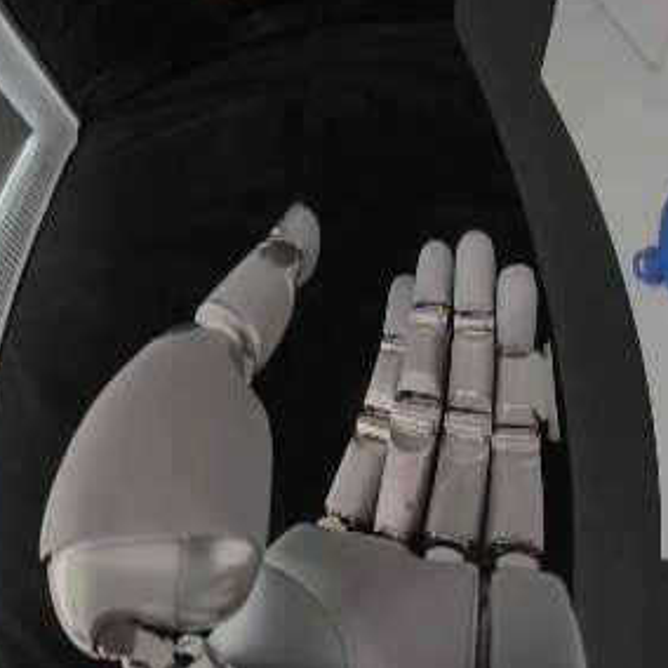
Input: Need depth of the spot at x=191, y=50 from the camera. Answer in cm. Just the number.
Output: 106.3
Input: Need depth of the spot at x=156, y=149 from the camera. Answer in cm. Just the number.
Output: 100.1
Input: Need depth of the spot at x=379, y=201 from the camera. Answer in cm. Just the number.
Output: 73.2
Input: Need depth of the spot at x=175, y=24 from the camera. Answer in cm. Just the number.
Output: 98.4
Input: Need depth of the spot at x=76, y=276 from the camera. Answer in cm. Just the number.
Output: 94.5
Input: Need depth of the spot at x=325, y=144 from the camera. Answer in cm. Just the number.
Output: 81.8
